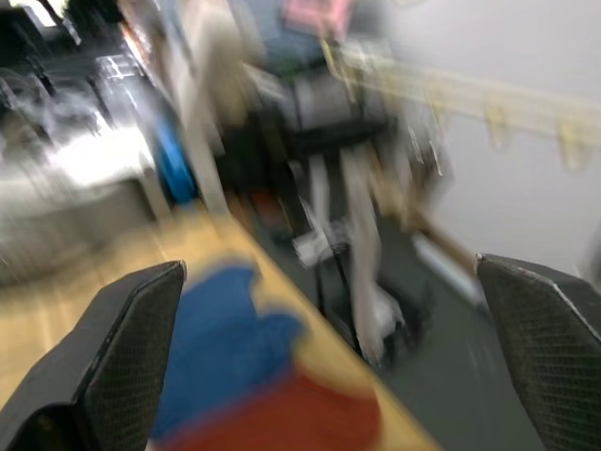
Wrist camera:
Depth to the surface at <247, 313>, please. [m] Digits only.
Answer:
0.397
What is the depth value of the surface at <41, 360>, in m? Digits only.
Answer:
0.065
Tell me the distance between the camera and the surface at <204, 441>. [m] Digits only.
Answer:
0.310
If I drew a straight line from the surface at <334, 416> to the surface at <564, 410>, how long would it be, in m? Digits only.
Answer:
0.281
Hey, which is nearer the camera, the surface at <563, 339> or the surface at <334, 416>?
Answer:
surface at <563, 339>
